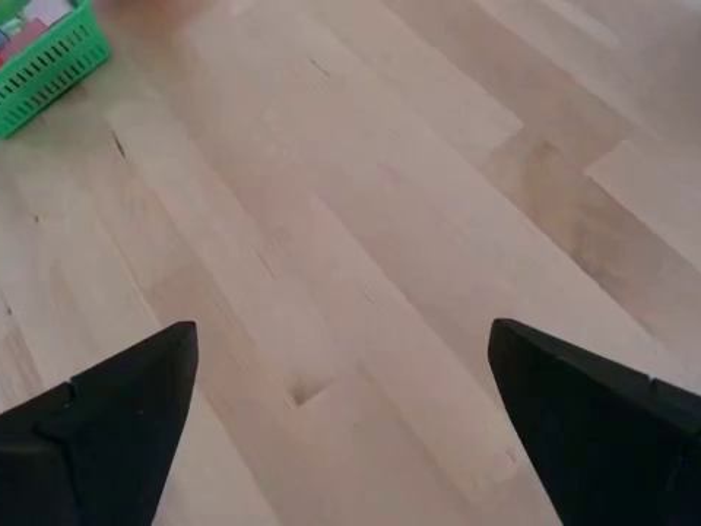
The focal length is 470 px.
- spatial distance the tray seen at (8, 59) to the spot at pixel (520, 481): 47 cm
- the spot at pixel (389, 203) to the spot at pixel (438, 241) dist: 4 cm
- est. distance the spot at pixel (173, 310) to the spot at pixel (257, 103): 17 cm
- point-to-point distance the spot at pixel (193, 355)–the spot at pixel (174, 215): 26 cm
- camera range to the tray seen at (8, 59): 35 cm
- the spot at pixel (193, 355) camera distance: 10 cm
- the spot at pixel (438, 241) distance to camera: 32 cm
